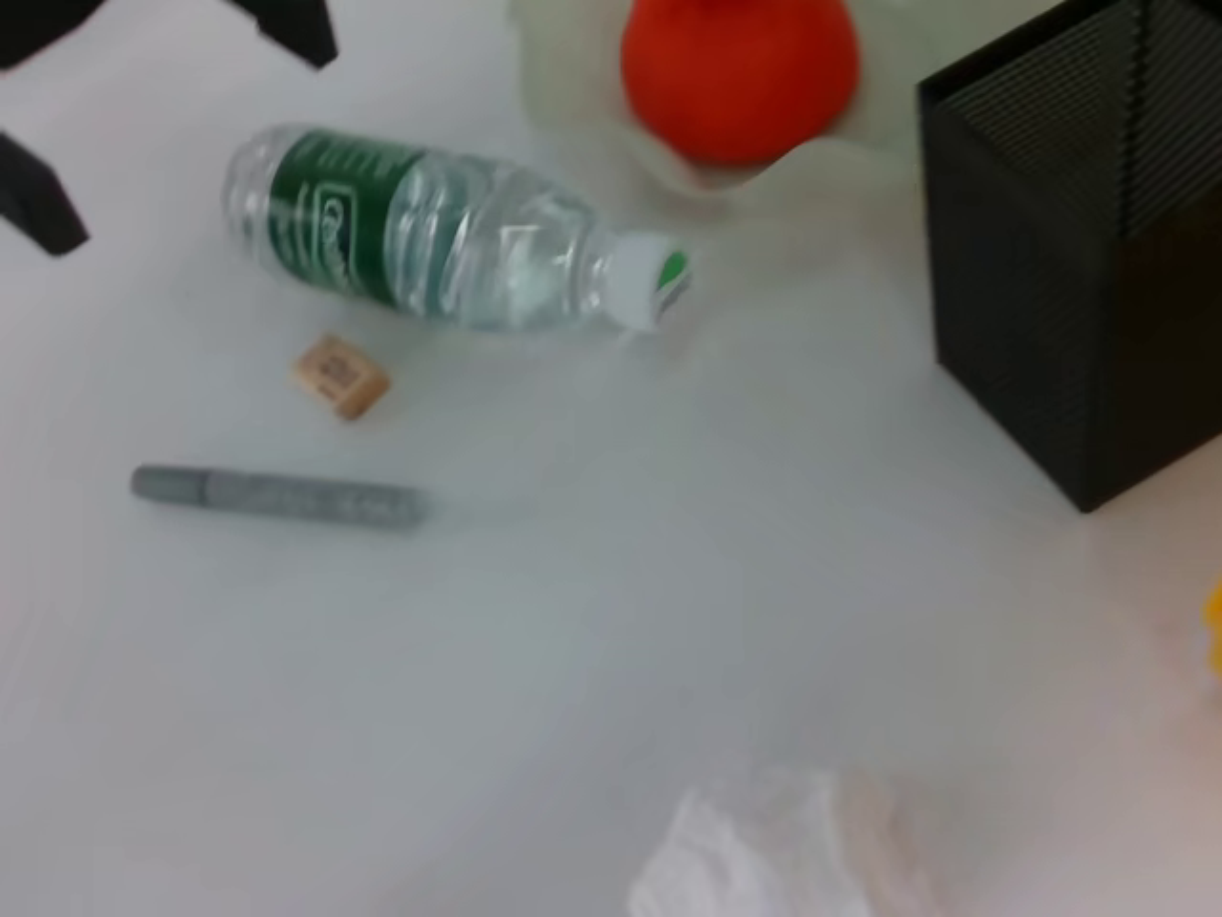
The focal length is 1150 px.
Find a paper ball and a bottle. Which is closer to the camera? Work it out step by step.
Paper ball: pixel (764, 851), depth ~ 30.0 cm
Bottle: pixel (430, 228), depth ~ 38.5 cm
Compare the depths: 30.0 < 38.5
Closer: paper ball
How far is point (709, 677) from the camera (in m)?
0.330
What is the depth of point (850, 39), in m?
0.423
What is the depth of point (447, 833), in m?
0.324
